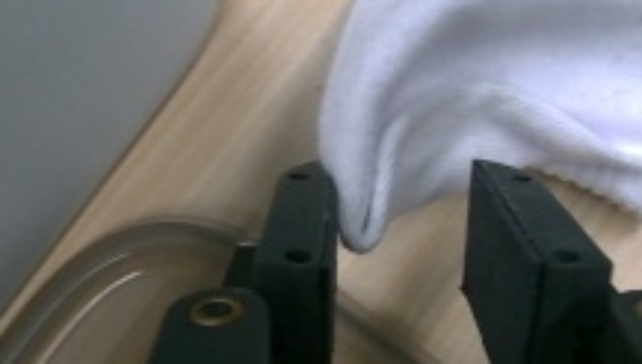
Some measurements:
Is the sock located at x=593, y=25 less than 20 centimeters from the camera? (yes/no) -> yes
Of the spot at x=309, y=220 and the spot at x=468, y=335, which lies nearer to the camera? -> the spot at x=309, y=220
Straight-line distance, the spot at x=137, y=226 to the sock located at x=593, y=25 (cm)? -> 9.9 centimeters
